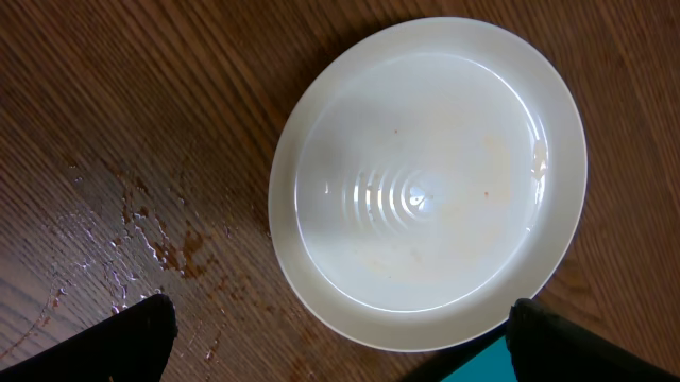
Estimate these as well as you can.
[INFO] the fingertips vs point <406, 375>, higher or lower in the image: higher
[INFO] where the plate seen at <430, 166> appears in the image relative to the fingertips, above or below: above
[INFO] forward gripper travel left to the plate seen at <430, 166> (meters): 0.13
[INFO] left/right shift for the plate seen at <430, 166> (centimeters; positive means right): +6
